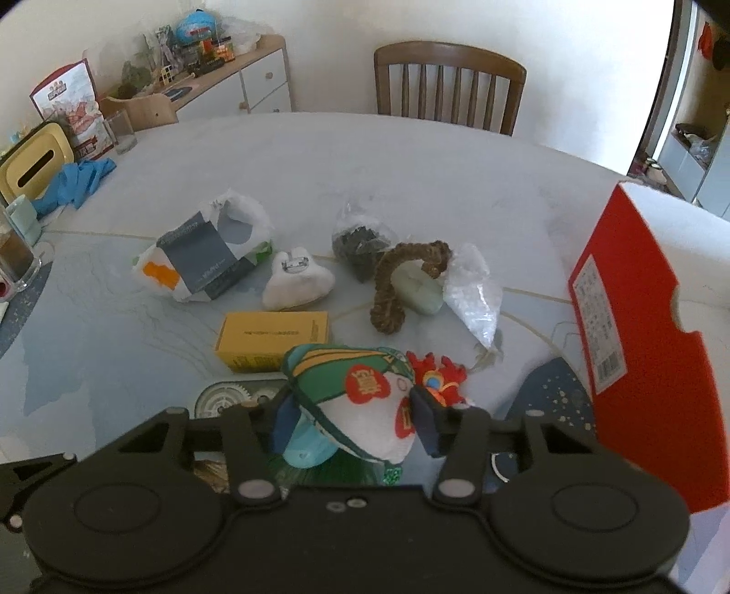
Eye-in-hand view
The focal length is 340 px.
**Question:** In the picture, is the box @ x=254, y=341 further left or further right than the toy?
**Answer:** Left

**Question:** width of the box @ x=254, y=341 more than 2 inches? (yes/no)
**Answer:** No

